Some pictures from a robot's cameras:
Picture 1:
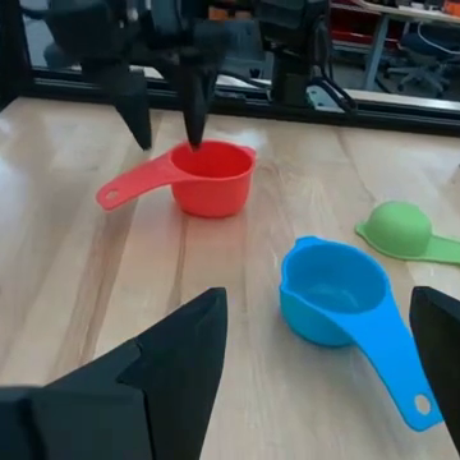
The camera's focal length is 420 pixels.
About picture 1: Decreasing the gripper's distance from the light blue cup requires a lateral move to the right.
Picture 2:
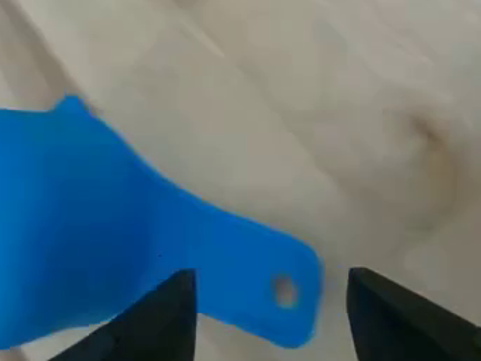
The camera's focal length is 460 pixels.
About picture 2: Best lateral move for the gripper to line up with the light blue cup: left.
